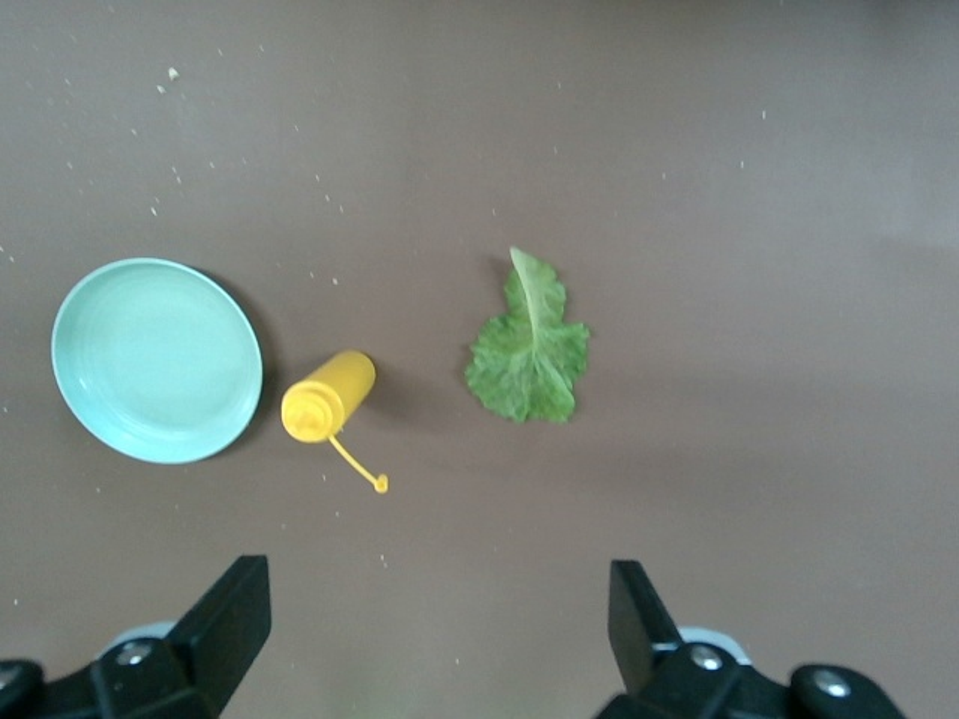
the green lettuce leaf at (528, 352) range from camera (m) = 0.547
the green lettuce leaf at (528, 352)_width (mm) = 107
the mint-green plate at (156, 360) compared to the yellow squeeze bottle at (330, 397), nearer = yellow squeeze bottle
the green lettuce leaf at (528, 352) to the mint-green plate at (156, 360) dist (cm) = 36.3
